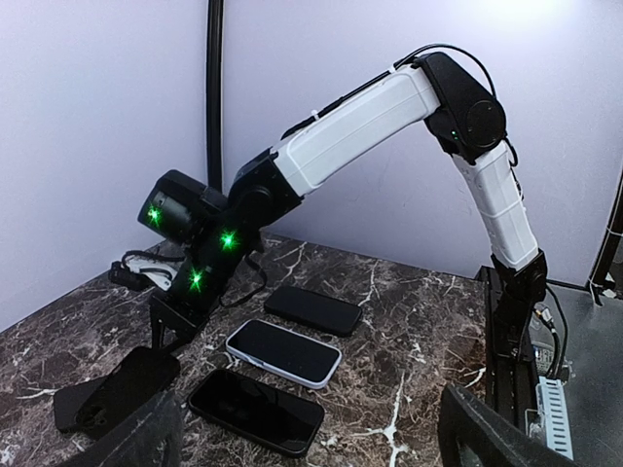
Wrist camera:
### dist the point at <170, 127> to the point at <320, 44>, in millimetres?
404

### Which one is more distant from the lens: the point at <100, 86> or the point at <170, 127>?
point at <170, 127>

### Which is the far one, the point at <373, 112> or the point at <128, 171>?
point at <128, 171>

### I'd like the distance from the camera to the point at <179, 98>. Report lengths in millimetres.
736

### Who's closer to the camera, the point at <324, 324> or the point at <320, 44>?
point at <324, 324>

